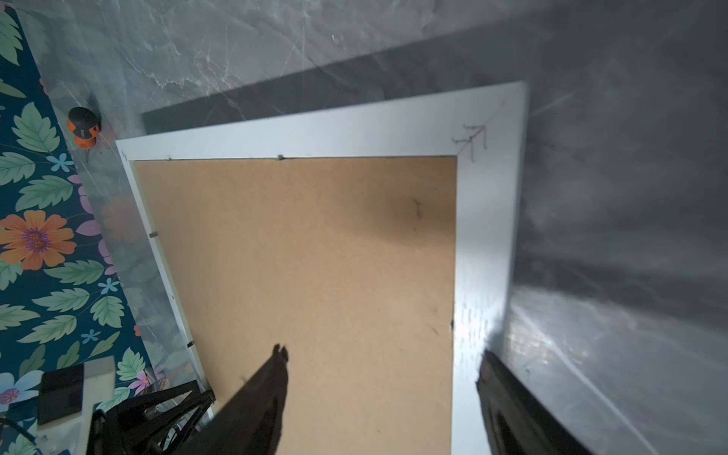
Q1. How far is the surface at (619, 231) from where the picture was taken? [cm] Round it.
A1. It's about 9 cm away.

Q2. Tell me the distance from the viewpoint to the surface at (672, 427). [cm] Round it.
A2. 10 cm from the camera.

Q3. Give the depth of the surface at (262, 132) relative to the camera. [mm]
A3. Around 129 mm.

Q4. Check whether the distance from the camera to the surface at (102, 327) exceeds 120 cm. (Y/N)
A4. N

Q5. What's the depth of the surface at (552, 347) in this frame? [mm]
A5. Approximately 111 mm.

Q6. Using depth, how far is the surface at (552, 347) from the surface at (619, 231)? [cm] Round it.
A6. 5 cm

